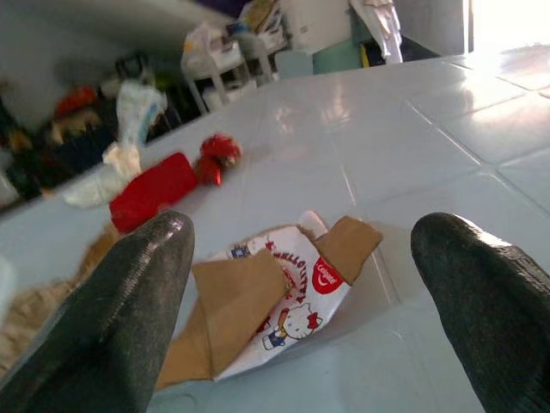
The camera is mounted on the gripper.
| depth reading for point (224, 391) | 166 mm |
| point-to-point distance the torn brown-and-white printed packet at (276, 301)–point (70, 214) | 388 mm |
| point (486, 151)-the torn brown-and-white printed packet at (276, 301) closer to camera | the torn brown-and-white printed packet at (276, 301) |
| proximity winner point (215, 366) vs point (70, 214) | point (215, 366) |
